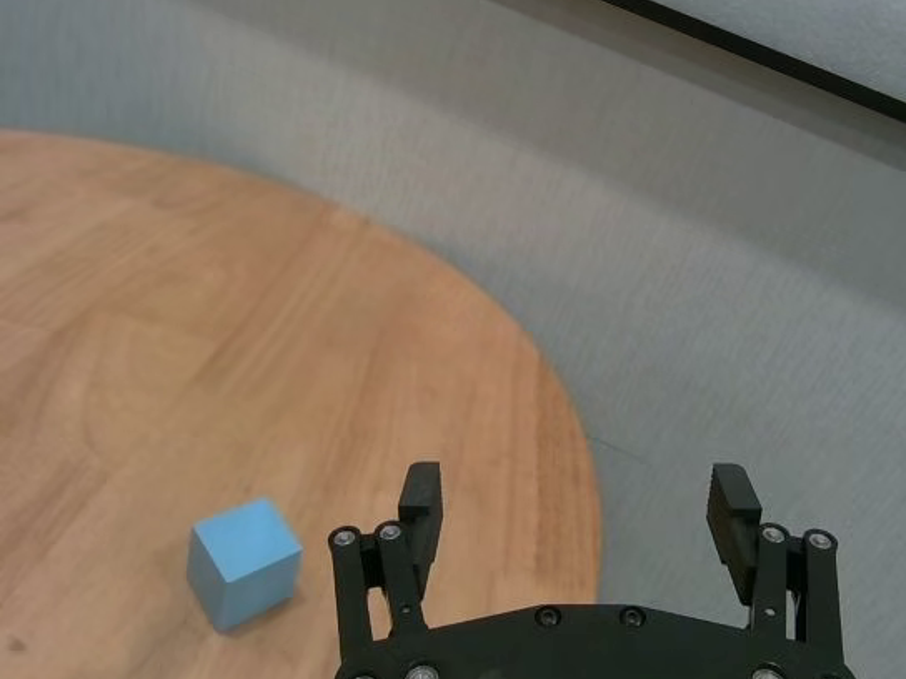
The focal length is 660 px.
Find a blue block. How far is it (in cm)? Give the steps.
Location: (243, 563)
Endpoints: (191, 588), (293, 535)
Span in the image = √((293 - 191)² + (588 - 535)²) = 115 px
Actual span ≈ 4.4 cm
Depth = focal length × actual span / span in the image = 660 × 4.4 / 115 = 25.3 cm
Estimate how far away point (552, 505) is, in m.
0.360
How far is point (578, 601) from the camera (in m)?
0.310
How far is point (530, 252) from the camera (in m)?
0.566
